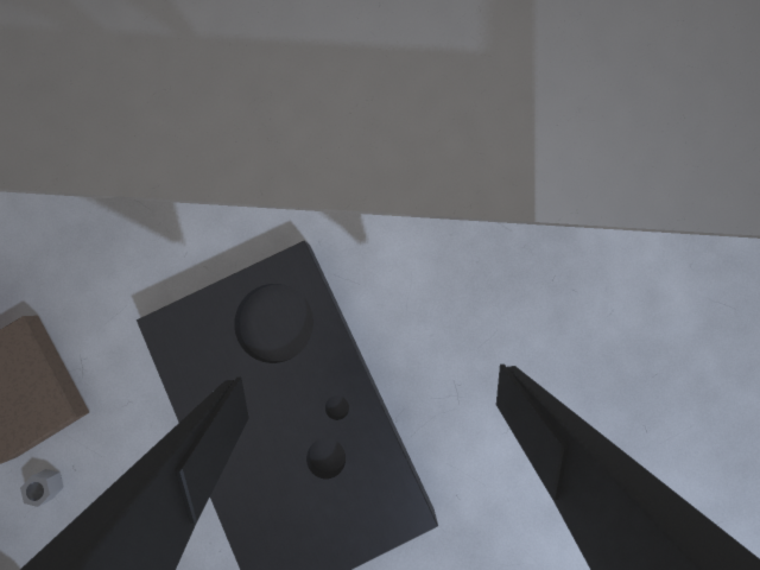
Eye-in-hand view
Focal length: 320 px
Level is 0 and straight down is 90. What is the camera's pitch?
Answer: roughly 86°
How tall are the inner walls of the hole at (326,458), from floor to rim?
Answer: roughly 0.6 cm
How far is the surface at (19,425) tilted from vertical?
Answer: roughly 90°
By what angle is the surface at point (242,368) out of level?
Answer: roughly 0°
